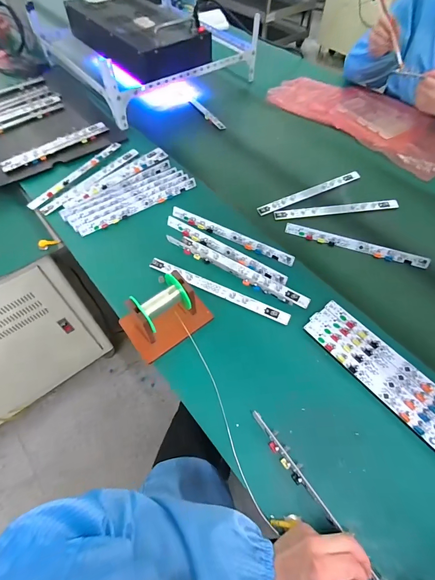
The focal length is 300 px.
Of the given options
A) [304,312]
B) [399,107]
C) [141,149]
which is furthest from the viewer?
[399,107]

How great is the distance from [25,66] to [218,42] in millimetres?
672

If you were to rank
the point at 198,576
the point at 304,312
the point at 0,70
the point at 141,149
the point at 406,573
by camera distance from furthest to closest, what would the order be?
the point at 0,70, the point at 141,149, the point at 304,312, the point at 406,573, the point at 198,576

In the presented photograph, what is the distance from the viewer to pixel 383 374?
482 mm

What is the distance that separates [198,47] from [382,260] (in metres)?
0.773

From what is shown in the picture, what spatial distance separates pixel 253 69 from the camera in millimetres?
1008

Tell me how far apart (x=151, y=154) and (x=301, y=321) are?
0.583 meters

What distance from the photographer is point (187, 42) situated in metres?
0.830

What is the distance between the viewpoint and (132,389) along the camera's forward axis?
3.990 feet

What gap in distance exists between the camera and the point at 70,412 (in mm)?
1135

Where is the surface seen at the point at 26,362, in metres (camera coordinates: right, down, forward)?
(-0.584, 0.220, 0.922)

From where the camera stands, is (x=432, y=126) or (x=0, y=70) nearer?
(x=432, y=126)

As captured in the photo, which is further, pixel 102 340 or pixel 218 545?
pixel 102 340

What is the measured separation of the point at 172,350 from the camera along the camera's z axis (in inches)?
19.79

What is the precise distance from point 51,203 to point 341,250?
0.654 metres

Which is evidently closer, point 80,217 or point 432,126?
point 80,217

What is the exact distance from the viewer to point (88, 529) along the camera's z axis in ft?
1.068

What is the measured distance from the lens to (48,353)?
96.7 centimetres

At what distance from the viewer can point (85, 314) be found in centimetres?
95.8

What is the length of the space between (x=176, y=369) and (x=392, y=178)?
2.432 ft

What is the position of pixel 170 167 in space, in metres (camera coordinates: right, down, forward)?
(-0.120, -0.310, 0.766)

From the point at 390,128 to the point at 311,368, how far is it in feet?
2.534

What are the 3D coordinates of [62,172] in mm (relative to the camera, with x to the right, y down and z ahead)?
(-402, -304, 785)
